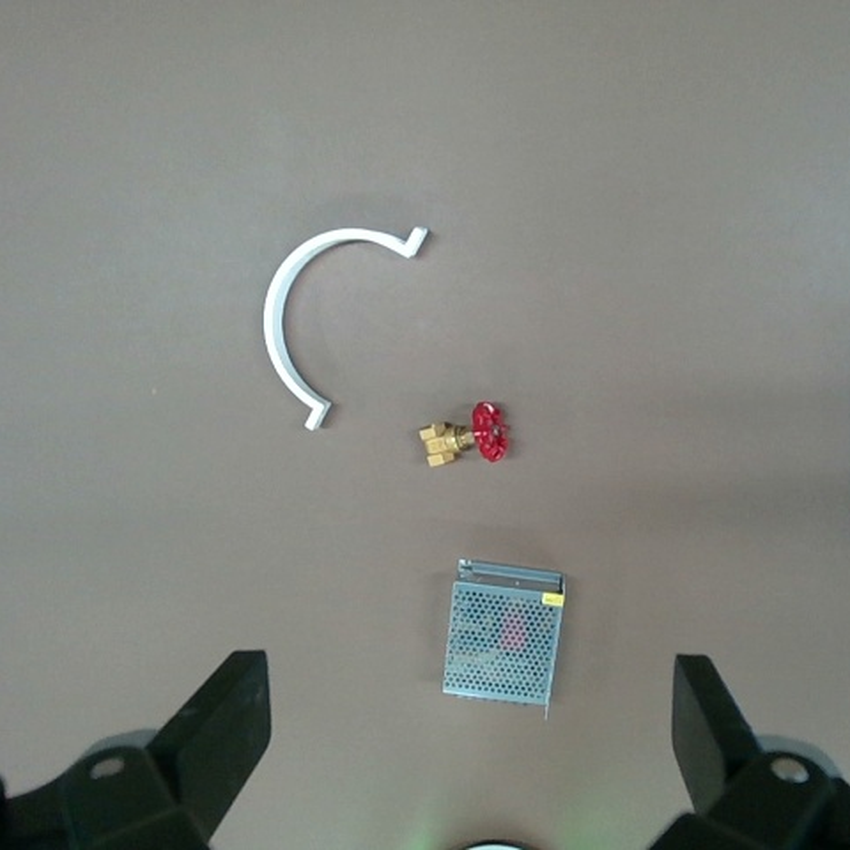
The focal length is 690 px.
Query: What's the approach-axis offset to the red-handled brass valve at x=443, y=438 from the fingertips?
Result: 17.3 inches
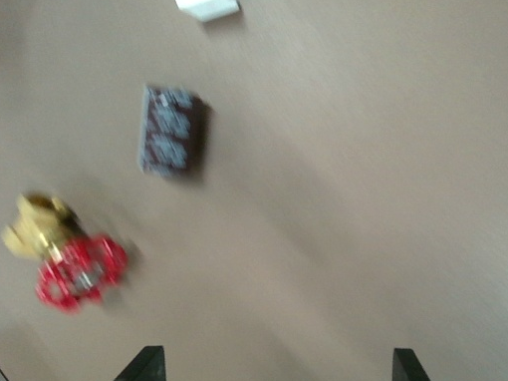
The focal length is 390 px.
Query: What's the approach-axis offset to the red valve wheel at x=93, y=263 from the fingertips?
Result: 2.3 inches
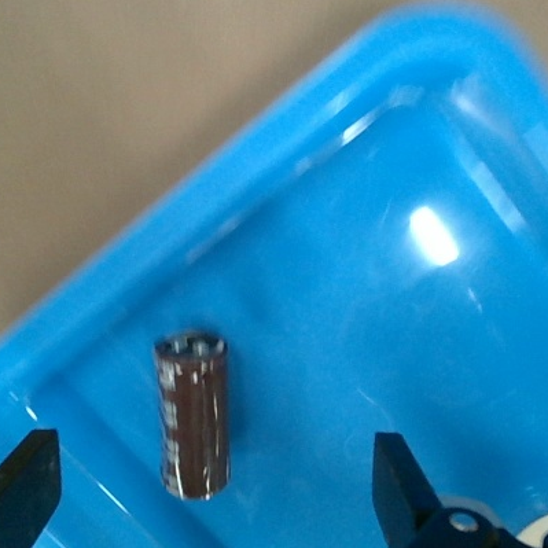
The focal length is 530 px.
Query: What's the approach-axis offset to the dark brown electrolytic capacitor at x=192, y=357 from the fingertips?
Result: 1.5 inches
